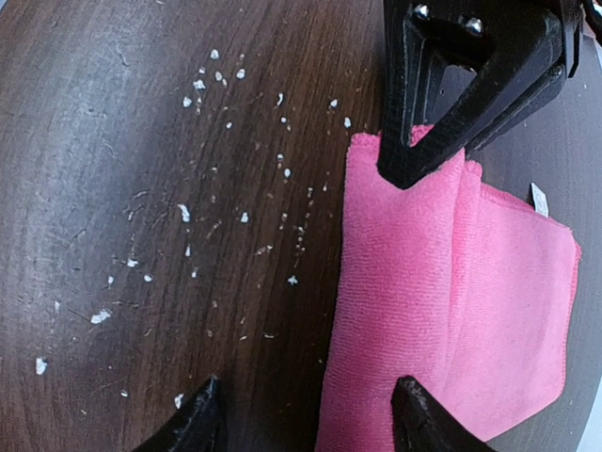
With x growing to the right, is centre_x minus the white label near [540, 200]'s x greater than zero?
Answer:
no
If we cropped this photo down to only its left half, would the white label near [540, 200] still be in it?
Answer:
no
